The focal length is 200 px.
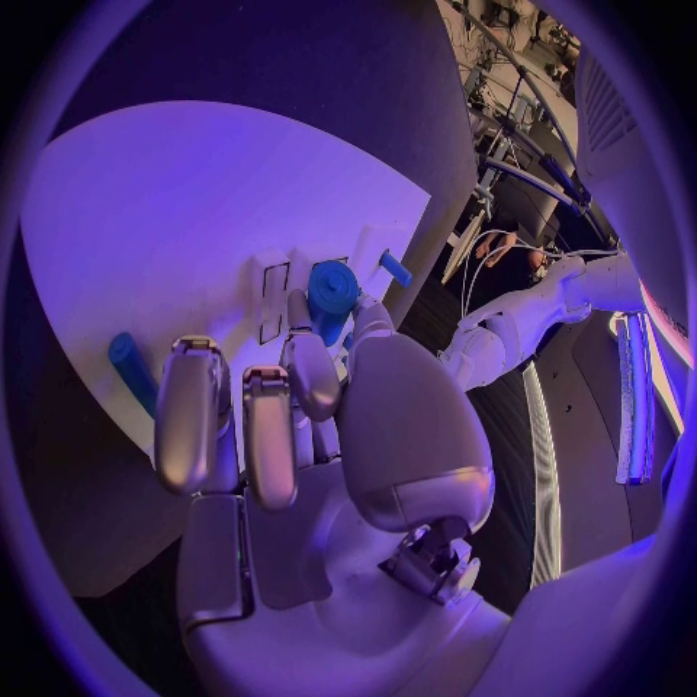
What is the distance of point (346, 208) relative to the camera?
143mm

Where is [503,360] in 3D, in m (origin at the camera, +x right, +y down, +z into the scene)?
(0.286, 0.019, 0.282)

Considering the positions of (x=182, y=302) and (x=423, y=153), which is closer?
(x=182, y=302)

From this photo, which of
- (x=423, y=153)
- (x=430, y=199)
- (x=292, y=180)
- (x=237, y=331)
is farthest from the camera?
(x=430, y=199)

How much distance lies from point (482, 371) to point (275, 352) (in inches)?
12.86

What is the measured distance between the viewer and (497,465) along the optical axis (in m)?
1.157

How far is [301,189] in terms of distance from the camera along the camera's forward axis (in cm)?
10.3

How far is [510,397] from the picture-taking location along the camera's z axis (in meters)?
1.805

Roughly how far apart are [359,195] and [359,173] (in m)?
0.017

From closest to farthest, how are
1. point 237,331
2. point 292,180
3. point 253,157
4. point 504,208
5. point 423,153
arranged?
point 253,157 → point 292,180 → point 237,331 → point 423,153 → point 504,208

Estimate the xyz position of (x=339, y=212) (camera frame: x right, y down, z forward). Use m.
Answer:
(-0.004, -0.085, 0.140)

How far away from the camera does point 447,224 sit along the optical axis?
1.494ft

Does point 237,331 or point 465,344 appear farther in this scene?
point 465,344

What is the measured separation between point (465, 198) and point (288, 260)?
609 millimetres

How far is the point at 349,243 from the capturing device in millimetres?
174

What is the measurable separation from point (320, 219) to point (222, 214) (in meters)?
0.072

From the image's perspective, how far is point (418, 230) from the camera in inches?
12.17

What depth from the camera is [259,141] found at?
0.068 meters

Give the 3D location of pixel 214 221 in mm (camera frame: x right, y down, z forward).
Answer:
(-63, -49, 75)

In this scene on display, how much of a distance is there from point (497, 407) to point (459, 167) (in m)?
1.971

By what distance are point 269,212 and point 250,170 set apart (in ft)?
0.080

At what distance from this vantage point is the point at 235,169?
68 mm

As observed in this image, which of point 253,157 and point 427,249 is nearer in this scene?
point 253,157
